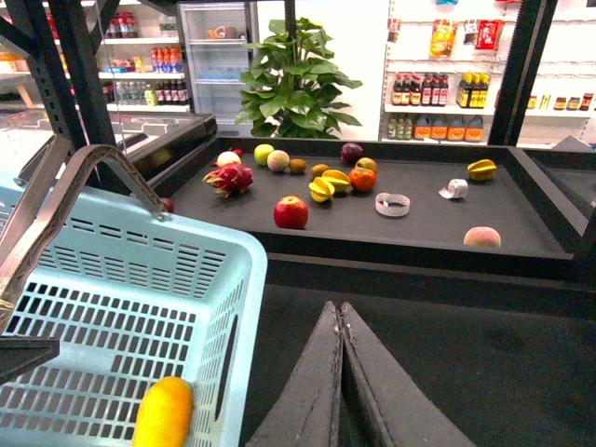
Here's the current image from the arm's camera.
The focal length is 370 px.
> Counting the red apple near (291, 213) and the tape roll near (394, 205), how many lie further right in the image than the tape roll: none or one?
None.
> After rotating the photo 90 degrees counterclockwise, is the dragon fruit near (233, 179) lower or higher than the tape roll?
Lower.
